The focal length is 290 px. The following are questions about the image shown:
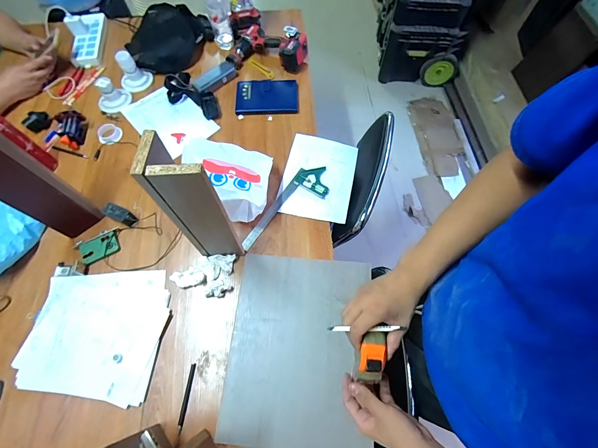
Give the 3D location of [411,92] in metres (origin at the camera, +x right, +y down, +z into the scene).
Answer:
(0.738, -0.865, 1.910)

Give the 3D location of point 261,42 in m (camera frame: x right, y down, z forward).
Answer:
(-0.137, -0.658, 1.059)

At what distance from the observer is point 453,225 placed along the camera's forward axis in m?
0.42

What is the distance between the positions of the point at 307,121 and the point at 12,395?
1.04 metres

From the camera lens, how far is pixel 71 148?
0.91 metres

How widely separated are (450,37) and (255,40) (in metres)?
1.25

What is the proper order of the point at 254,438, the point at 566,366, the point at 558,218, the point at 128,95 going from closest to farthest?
the point at 566,366
the point at 558,218
the point at 254,438
the point at 128,95

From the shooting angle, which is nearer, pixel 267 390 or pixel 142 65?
pixel 267 390

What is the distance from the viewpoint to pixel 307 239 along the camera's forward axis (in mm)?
803

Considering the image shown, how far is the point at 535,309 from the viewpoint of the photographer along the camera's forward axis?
0.24m

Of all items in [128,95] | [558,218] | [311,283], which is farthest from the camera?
[128,95]

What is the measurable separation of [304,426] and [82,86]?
1261 mm

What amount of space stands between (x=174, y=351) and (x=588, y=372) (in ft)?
2.36

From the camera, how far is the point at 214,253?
2.461 feet

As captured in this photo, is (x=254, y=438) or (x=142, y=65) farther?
(x=142, y=65)

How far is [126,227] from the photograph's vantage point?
81.1cm

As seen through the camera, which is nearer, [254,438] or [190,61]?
[254,438]

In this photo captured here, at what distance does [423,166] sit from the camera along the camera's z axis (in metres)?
1.72

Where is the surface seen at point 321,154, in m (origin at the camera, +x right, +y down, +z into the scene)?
(0.071, -0.218, 0.915)

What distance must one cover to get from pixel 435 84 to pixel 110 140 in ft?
6.27

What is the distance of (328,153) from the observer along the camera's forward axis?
91.1 centimetres

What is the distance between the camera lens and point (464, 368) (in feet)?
1.11

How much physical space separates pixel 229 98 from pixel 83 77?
55.0 centimetres
